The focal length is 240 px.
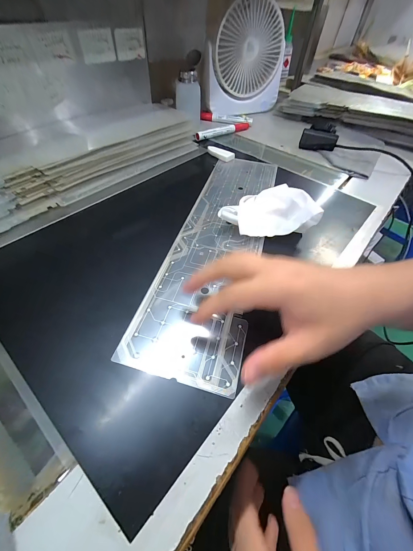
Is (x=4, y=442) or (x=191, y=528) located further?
(x=4, y=442)

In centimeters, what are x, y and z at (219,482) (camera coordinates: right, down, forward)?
(0.9, 14.1, 16.3)

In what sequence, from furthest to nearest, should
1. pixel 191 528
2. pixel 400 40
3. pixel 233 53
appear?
pixel 400 40 > pixel 233 53 > pixel 191 528

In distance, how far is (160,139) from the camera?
1.376 ft

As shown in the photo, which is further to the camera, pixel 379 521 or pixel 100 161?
pixel 100 161

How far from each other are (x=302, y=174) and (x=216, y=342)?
0.373 metres

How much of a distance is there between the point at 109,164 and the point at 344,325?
1.268 feet

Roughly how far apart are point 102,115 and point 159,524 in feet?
1.824

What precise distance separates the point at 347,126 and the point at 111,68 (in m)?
0.505

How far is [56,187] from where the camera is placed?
340 mm

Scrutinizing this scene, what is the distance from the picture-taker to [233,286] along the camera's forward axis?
0.629 ft

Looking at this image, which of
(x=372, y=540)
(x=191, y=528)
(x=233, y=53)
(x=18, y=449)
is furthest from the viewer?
(x=233, y=53)

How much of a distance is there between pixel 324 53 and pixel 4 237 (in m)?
1.873

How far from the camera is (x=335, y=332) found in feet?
0.566

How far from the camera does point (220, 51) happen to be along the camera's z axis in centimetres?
50.1

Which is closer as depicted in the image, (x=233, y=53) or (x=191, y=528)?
(x=191, y=528)

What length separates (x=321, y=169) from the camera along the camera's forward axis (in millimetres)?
459

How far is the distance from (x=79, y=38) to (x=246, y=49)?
13.64 inches

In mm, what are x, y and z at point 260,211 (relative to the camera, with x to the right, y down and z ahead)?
(70, -83, 310)

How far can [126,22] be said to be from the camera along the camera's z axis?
23.16 inches

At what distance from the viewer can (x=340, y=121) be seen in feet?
1.819

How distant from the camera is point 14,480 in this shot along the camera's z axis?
16.2 cm

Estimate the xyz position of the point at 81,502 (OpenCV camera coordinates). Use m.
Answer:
(-0.081, 0.147, 0.154)
